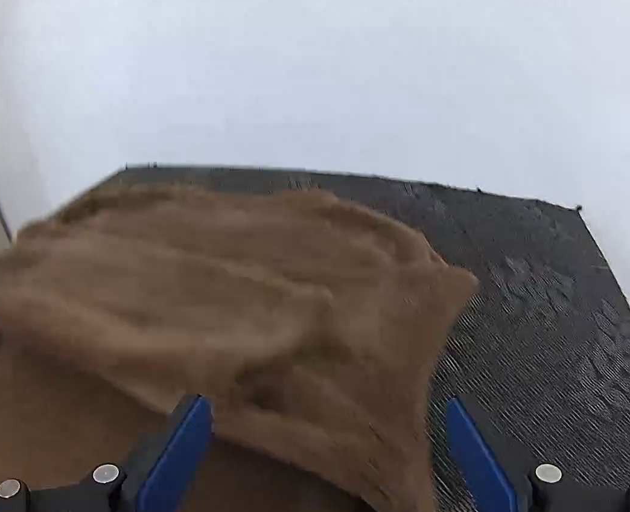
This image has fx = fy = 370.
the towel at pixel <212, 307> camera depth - 23.9 cm
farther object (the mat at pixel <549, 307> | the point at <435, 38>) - The point at <435, 38>
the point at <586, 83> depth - 33.3 cm
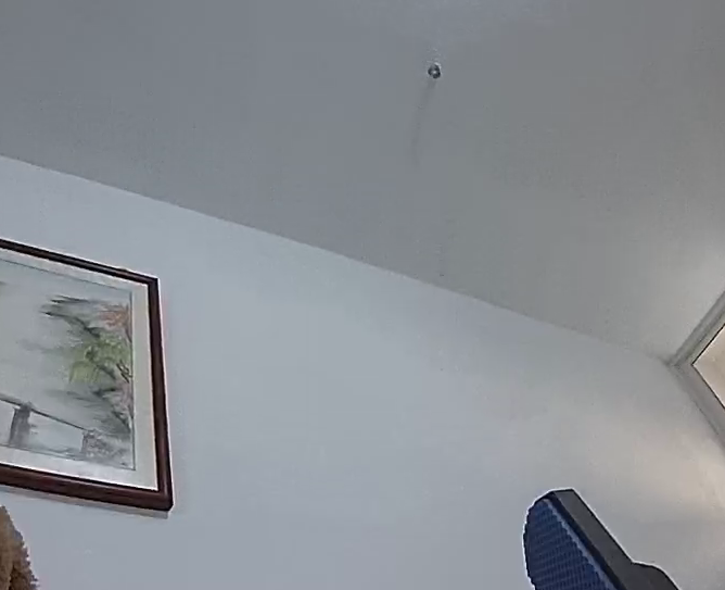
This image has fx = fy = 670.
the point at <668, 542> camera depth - 180.8 cm
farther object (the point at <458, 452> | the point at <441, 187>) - The point at <441, 187>
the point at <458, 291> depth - 240.6 cm
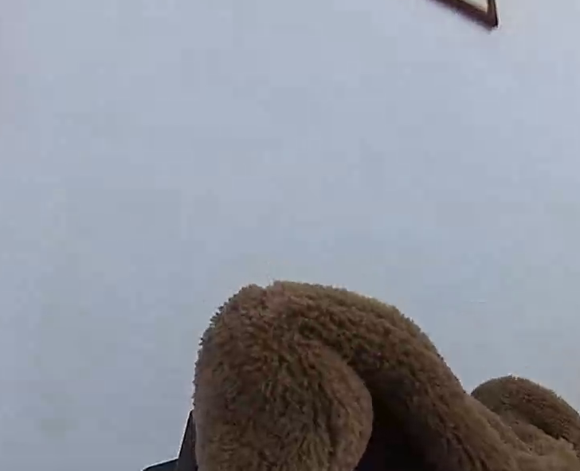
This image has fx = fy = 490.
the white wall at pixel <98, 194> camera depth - 59.9 cm
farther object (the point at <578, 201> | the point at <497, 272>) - The point at <578, 201>
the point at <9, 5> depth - 59.1 cm
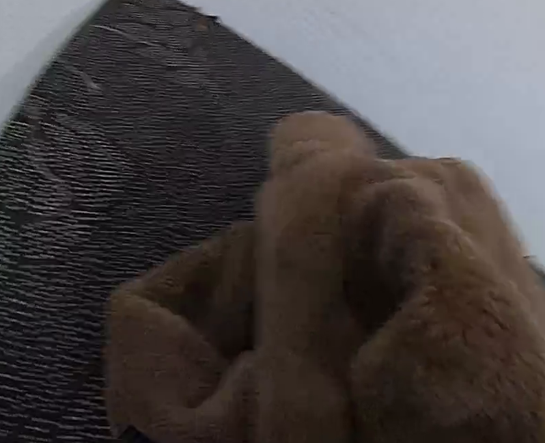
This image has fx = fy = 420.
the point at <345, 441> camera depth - 7.4 cm
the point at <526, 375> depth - 6.2 cm
